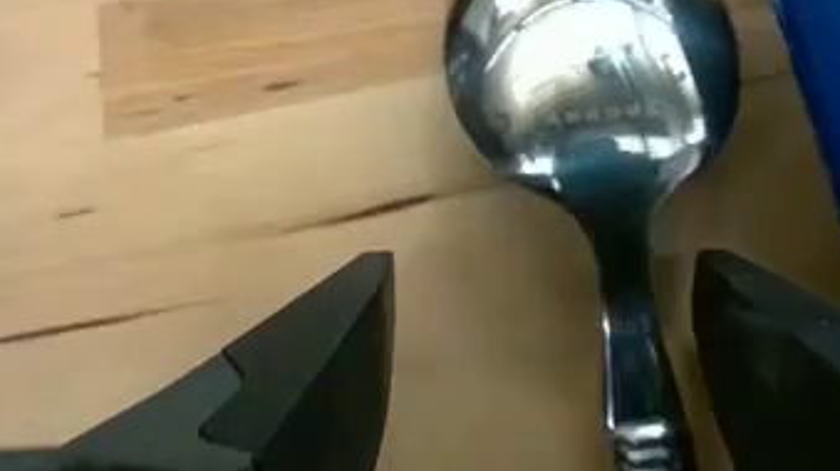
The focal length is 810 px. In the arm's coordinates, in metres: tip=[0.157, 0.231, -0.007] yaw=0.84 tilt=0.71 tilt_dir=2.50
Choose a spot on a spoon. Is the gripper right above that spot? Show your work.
Spoon: pixel (598, 92)
Spot straight below the gripper: (554, 302)
Error right in the picture ≈ 0.005 m
Error up in the picture ≈ 0.022 m
Picture right, in the arm's axes = (cos(yaw), sin(yaw)) = (cos(0.84), sin(0.84)) = (0.667, 0.745)
Picture up, in the arm's axes = (-sin(yaw), cos(yaw)) = (-0.745, 0.667)
Move = error right · picture right + error up · picture up = 0.005 · (0.667, 0.745) + 0.022 · (-0.745, 0.667) = (-0.013, 0.018) m
Goal = tip + move = (0.157, 0.231) + (-0.013, 0.018) = (0.144, 0.249) m
Distance to move = √((-0.013)² + 0.018²) = 0.022 m
Lined up (within 0.02 m)? 0.022 ≥ 0.02, so no
